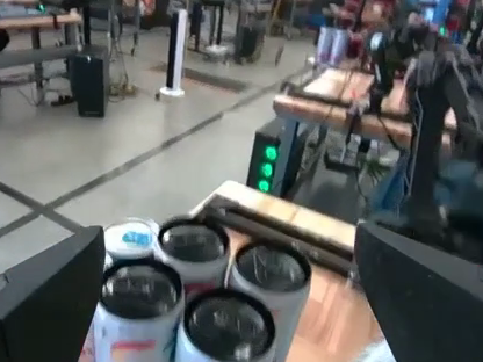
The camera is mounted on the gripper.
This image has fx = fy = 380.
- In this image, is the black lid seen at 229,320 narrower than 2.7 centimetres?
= No
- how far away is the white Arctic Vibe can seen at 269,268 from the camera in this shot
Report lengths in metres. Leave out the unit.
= 0.258
